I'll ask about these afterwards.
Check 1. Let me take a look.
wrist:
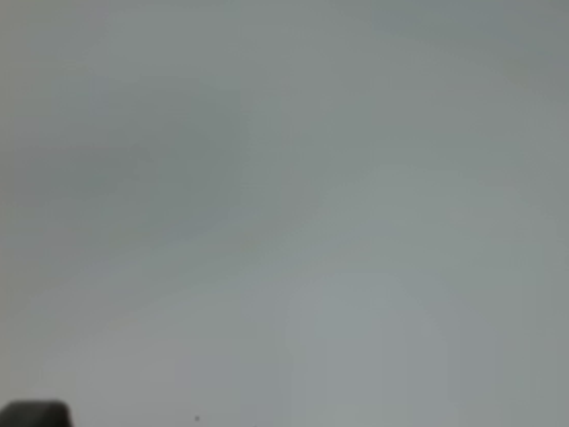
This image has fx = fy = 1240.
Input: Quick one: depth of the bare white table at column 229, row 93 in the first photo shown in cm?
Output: 41.0
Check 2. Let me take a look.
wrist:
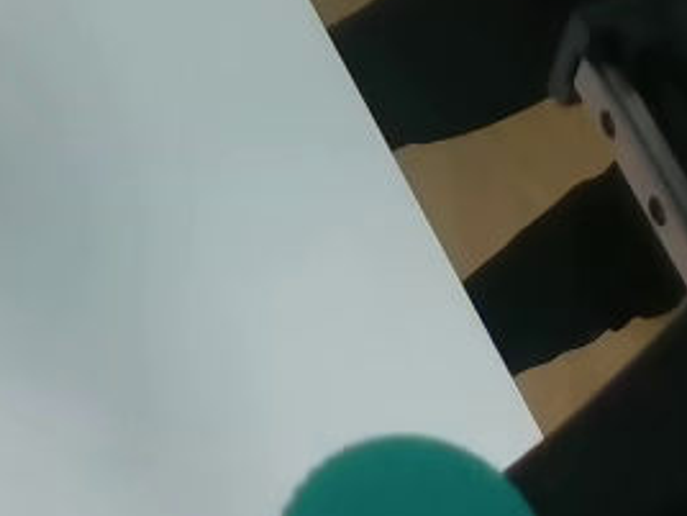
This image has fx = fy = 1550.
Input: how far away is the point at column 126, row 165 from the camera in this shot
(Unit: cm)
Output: 53.7
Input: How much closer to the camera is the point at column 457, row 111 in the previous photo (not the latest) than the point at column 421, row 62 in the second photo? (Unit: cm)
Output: 75.6
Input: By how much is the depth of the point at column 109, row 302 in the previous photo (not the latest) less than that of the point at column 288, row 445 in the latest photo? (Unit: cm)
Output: 17.7
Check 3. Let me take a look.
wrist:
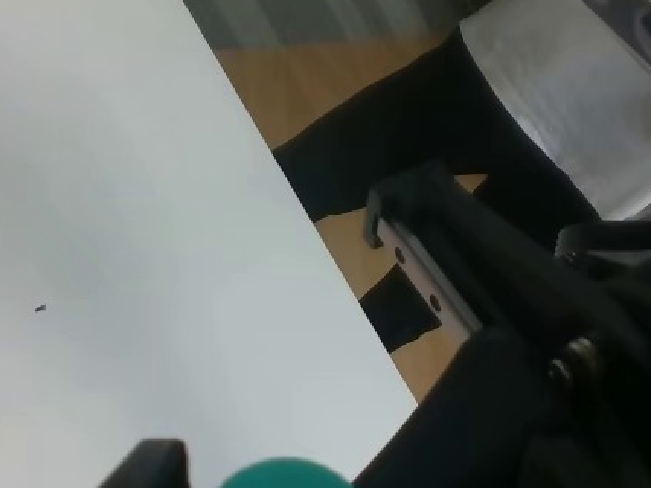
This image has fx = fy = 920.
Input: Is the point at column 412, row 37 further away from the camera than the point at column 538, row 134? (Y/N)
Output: Y
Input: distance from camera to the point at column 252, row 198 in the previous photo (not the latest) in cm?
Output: 59.4
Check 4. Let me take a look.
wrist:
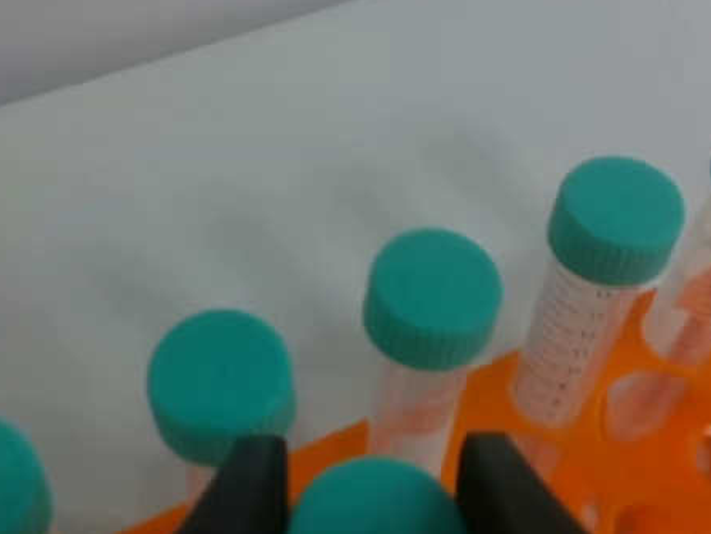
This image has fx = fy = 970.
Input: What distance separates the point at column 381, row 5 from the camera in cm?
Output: 35.7
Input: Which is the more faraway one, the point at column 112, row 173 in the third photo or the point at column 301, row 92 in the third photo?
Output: point at column 301, row 92 in the third photo
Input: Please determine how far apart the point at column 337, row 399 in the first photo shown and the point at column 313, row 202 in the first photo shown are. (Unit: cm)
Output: 6.5
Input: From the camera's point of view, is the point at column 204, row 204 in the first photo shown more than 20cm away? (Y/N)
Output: Y
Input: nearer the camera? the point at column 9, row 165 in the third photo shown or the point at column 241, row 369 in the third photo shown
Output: point at column 9, row 165 in the third photo shown
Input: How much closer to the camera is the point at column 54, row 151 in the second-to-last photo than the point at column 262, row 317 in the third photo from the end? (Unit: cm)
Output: 7.5
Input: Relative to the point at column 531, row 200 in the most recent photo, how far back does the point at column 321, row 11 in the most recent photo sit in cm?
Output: 4.9
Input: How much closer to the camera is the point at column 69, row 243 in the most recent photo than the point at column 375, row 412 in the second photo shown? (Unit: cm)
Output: 32.4
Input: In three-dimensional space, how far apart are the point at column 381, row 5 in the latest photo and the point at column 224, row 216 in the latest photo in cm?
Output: 11.4
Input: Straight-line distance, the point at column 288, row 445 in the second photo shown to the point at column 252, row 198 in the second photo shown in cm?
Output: 10.0
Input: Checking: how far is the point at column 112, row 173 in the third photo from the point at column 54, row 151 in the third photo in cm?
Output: 4.1
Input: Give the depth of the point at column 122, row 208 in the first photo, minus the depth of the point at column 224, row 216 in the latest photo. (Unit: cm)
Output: 9.6
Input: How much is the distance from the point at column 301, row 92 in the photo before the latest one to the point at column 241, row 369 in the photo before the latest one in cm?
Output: 192.5
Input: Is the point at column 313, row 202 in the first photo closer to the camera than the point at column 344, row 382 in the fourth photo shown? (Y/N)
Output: N
